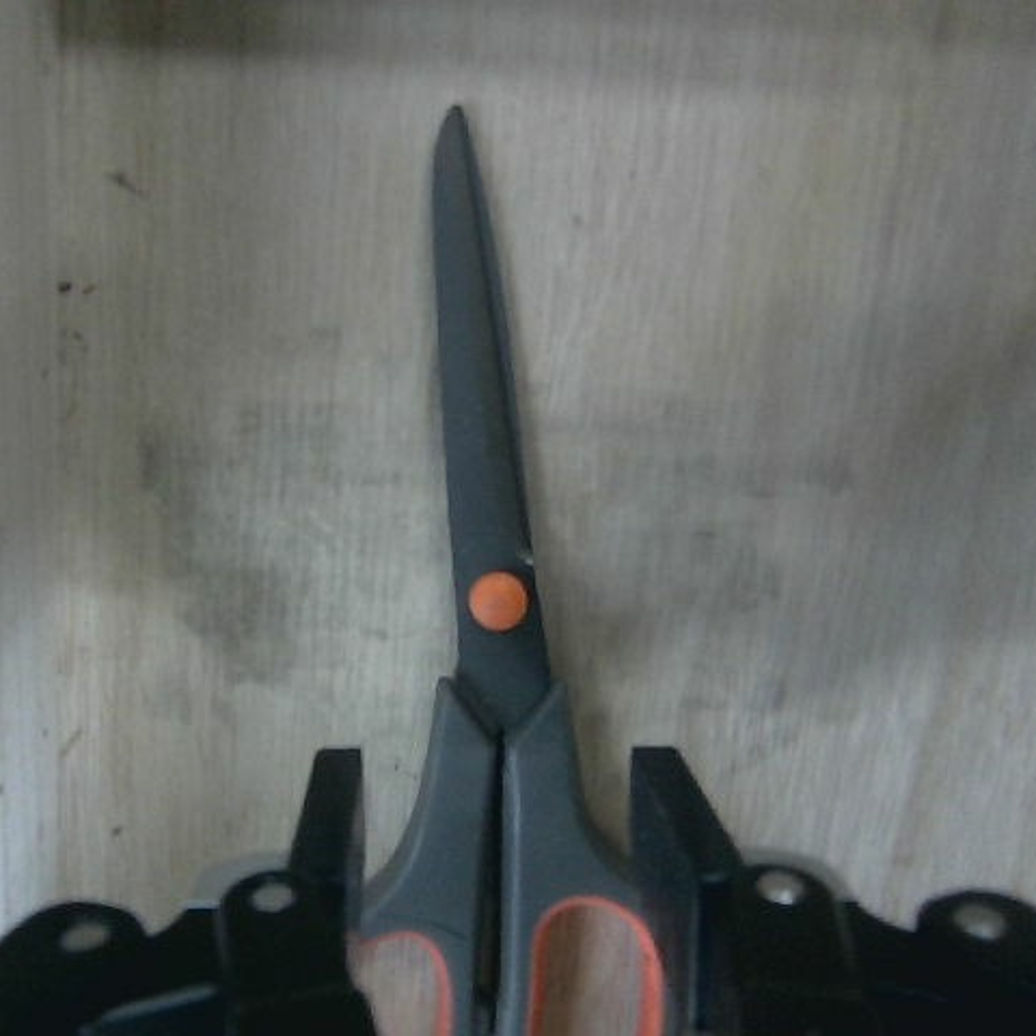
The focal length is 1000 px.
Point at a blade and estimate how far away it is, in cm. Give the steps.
Position in the image: (506, 674)
Endpoints: (436, 143), (509, 726)
Apparent size = √((509 − 436)² + (726 − 143)²) = 588 px
Actual size ≈ 9.3 cm
Distance = focal length × actual size ÷ apparent size = 1000 × 9.3 ÷ 588 = 15.8 cm
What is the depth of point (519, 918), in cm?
16.2
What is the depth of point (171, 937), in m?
0.113
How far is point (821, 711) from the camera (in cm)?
17.4
